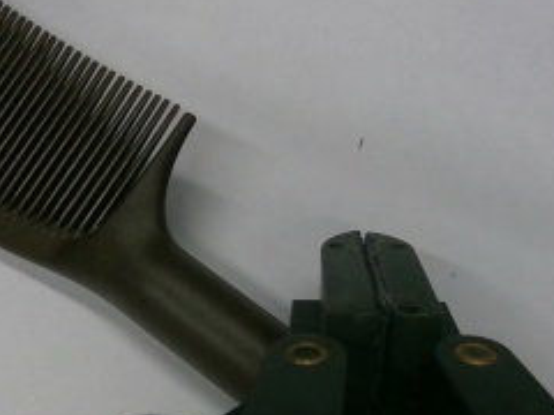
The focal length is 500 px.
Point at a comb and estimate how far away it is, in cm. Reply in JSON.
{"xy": [26, 141], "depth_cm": 11.1}
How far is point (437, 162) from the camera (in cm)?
13.5
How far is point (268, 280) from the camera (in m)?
0.121
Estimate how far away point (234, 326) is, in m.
0.087
